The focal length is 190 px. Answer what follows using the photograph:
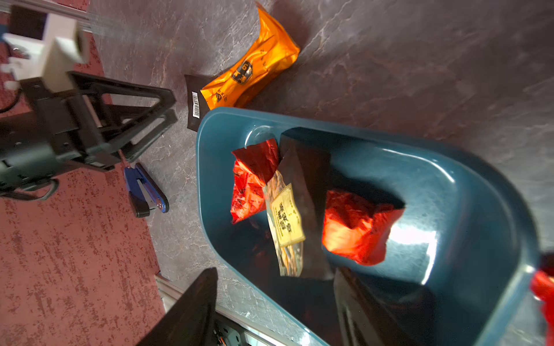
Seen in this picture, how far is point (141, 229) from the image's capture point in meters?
0.62

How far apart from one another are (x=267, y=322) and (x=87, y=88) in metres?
0.37

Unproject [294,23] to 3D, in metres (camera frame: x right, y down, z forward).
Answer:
(0.020, -0.133, 0.189)

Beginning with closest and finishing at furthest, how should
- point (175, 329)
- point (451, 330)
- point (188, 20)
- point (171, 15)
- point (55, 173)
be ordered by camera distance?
point (175, 329) < point (451, 330) < point (55, 173) < point (188, 20) < point (171, 15)

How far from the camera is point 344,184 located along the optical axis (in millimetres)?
191

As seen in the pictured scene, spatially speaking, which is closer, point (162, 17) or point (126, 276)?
point (162, 17)

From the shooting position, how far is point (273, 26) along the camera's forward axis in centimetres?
17.1

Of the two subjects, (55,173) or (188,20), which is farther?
(188,20)

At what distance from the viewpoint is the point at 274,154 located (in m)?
0.21

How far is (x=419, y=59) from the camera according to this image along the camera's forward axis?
0.458ft

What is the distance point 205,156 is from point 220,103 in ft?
0.20

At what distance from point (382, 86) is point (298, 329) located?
0.30m

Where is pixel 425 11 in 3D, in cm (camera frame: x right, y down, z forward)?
(10.4, -10.1, 13.3)

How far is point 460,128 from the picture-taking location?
0.13 m

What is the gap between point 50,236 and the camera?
1.555 ft

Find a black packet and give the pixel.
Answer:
(306,168)

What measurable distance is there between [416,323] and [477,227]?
0.277ft

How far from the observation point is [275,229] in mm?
139
